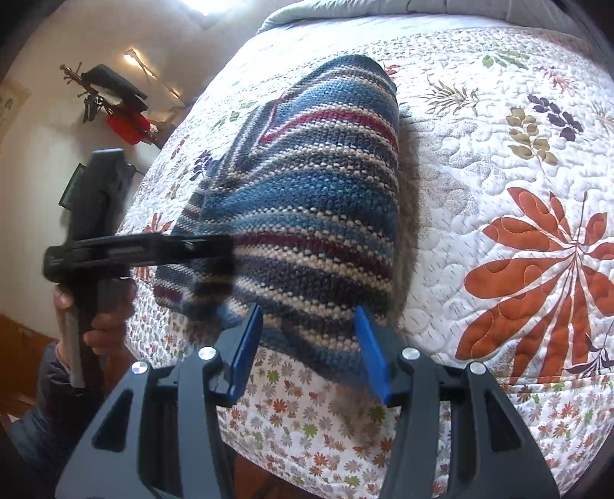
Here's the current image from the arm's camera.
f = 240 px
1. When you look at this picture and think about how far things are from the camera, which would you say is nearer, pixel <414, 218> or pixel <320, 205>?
Closer: pixel <320, 205>
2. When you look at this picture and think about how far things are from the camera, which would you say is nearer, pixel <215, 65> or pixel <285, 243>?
Closer: pixel <285, 243>
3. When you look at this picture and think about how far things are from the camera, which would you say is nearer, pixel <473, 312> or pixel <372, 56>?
Closer: pixel <473, 312>
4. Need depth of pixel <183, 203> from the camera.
Maybe 0.40 meters.
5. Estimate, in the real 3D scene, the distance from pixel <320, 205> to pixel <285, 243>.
Around 0.03 meters, point to point.
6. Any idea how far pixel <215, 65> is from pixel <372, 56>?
The distance is about 2.02 meters.
